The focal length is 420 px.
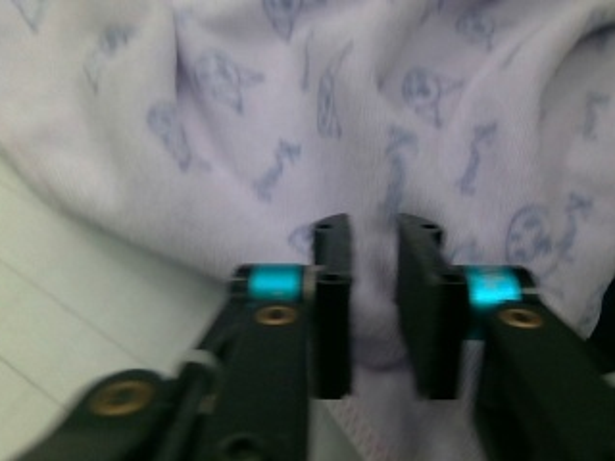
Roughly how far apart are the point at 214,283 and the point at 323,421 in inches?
1.74

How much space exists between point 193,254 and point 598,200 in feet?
0.410

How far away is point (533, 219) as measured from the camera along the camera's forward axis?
0.377 feet

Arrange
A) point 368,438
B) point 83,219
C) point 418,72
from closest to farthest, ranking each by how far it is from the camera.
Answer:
point 368,438 < point 83,219 < point 418,72

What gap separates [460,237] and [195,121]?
8.8 centimetres

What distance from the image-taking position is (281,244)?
0.109 meters

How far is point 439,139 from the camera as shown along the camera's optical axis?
0.452ft

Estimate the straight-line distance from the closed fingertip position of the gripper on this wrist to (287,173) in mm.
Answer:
36

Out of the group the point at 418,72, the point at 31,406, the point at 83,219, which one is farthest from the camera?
the point at 418,72

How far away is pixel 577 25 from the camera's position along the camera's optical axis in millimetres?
157

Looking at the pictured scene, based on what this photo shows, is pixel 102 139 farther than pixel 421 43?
No

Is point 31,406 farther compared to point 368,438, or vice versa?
point 31,406

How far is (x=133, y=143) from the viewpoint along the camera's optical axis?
116 mm

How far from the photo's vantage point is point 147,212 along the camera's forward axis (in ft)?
0.354

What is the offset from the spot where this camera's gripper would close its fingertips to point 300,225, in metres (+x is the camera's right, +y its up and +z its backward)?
(-0.019, 0.008, -0.004)

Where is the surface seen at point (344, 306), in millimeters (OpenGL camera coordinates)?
(7, -14, -78)

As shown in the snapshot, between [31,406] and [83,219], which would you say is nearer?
[31,406]

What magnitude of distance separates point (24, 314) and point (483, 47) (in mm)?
185

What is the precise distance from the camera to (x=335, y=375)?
0.082m

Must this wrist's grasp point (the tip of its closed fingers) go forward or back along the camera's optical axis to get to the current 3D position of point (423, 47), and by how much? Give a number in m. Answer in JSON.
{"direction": "forward", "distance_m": 0.050}

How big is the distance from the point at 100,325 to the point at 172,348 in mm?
22

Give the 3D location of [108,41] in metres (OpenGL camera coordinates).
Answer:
(-0.068, 0.065, -0.146)

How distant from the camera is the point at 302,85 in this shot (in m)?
0.147

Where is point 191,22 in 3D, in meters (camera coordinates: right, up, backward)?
(-0.043, 0.077, -0.155)

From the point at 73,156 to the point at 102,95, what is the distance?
0.83 inches

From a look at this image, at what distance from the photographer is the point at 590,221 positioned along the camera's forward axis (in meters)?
0.124

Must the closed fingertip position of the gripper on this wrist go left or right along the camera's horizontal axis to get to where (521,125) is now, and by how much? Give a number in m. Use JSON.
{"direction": "right", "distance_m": 0.052}
